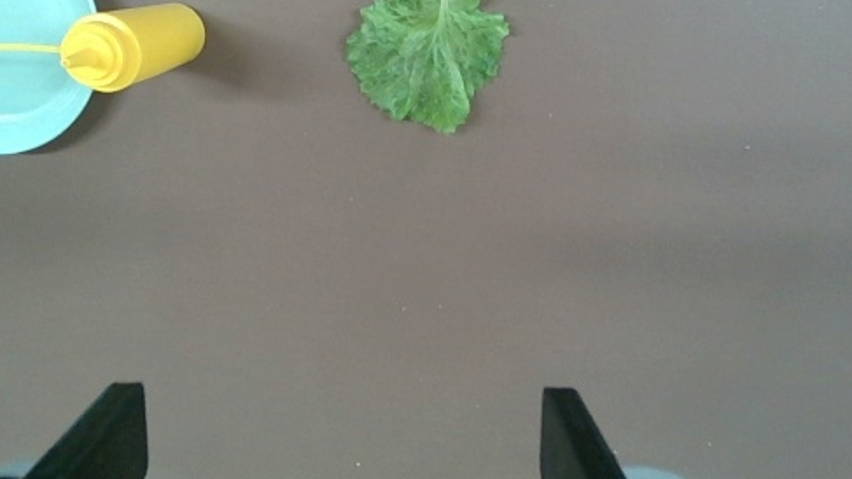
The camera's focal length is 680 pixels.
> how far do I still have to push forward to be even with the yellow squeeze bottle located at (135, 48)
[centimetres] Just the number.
26.3
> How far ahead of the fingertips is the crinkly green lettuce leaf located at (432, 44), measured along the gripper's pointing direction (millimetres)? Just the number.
372
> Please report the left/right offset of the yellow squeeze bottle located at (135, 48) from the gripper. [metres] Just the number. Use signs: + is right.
-0.145
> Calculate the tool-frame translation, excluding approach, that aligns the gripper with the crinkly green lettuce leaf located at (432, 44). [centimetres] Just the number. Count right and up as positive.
[+4.4, +10.5]
